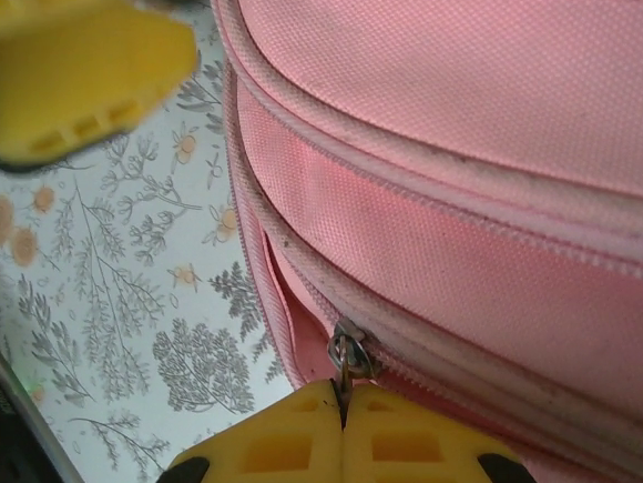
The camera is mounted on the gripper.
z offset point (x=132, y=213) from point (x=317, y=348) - 156 millimetres
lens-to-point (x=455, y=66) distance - 78 millimetres
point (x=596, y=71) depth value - 68 millimetres
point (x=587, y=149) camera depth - 69 millimetres
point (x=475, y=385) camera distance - 87 millimetres
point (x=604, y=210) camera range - 67 millimetres
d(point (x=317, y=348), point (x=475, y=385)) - 48 millimetres
